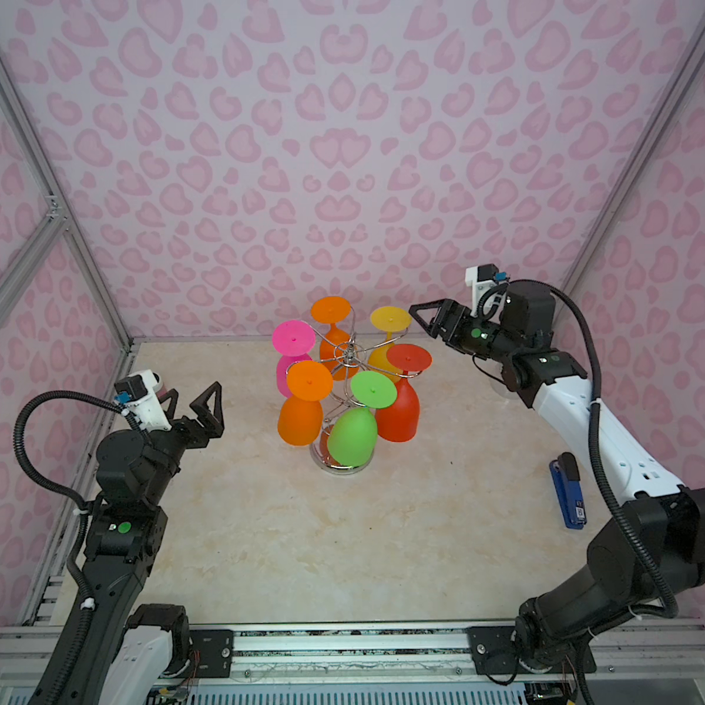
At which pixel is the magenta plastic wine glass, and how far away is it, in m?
(293, 340), 0.767 m
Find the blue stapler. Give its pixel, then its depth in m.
(563, 469), 0.926 m
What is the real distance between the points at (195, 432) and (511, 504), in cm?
68.4
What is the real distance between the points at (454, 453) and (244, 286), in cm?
65.7
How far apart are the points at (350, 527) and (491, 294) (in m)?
0.52
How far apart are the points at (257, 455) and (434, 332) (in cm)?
49.6
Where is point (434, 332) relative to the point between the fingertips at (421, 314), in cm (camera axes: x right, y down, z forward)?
0.0, 4.1, -8.6
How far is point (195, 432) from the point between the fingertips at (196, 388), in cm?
10.4
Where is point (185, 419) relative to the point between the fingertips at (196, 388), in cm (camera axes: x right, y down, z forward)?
1.1, 4.2, -9.8
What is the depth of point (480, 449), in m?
1.00
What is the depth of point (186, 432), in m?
0.64
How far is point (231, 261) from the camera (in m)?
1.08
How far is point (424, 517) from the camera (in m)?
0.91
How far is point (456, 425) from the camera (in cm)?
105.2
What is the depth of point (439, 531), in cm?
88.7
